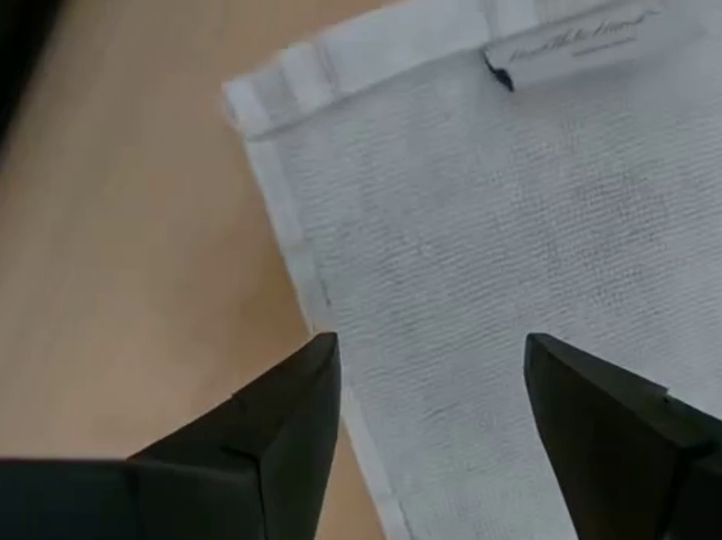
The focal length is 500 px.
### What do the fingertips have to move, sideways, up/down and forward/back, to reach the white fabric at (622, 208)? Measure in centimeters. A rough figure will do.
5cm right, then 3cm up, then 2cm forward

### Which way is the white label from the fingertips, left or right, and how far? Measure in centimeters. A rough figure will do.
4cm right

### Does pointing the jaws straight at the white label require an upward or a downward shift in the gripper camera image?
up

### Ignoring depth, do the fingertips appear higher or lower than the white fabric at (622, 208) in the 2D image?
lower

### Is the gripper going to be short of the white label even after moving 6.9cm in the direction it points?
no

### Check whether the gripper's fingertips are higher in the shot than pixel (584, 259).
no

